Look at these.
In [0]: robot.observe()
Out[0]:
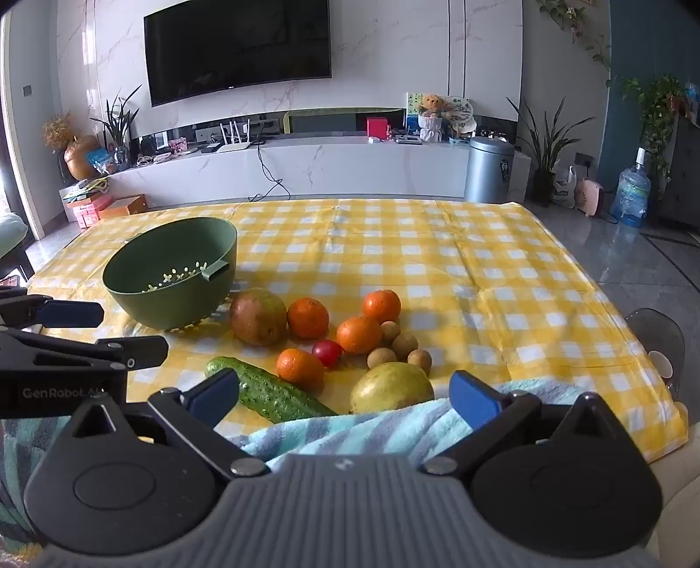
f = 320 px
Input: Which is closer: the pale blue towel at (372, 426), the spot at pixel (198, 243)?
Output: pale blue towel at (372, 426)
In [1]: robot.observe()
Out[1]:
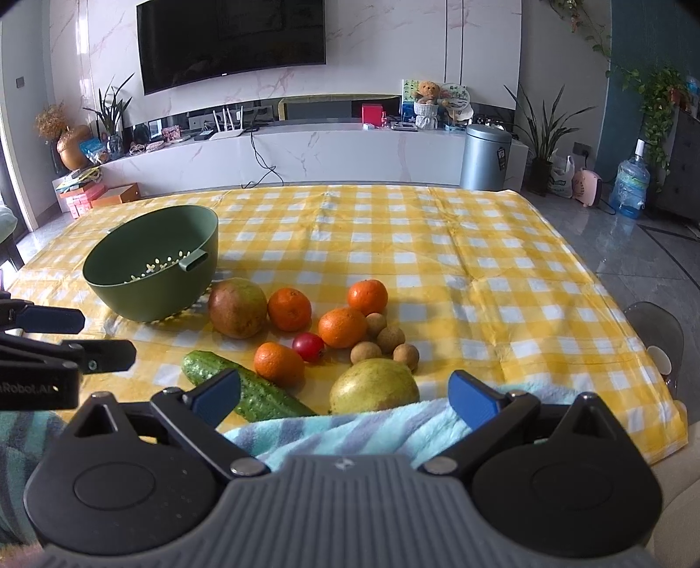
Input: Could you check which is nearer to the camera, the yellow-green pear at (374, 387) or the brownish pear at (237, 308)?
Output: yellow-green pear
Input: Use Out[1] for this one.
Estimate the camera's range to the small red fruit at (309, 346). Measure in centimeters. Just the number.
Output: 30.7
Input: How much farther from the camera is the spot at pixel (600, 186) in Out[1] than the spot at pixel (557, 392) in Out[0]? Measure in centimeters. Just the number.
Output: 143.5
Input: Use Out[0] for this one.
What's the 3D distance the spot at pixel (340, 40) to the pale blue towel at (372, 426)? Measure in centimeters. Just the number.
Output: 206.7
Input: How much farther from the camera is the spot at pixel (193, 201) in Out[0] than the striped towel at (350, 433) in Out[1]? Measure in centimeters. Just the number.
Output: 173.8
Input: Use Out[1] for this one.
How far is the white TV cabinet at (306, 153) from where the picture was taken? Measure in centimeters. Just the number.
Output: 172.6
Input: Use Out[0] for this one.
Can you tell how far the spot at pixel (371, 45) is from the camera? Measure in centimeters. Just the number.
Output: 152.7
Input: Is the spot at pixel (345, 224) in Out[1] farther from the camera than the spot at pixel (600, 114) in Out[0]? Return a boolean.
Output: False
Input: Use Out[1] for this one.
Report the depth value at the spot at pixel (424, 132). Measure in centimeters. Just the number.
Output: 164.3
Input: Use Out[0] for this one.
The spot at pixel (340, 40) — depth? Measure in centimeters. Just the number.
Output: 151.6
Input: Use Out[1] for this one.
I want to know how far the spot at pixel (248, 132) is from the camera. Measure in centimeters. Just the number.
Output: 174.2
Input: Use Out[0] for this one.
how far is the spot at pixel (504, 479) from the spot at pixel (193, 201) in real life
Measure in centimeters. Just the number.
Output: 220.8
